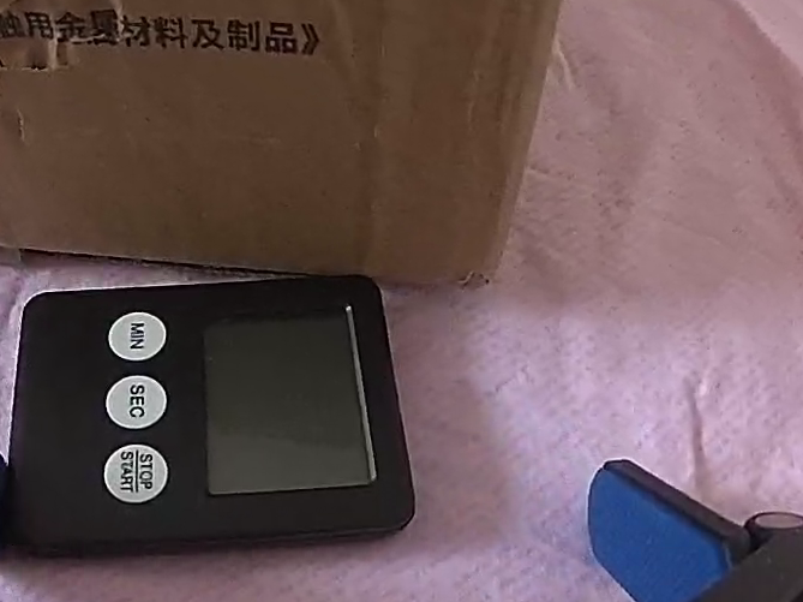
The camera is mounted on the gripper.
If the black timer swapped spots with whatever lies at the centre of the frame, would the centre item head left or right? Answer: Left.
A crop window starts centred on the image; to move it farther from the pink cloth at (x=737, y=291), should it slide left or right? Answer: Left.
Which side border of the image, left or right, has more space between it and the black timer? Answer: Right.
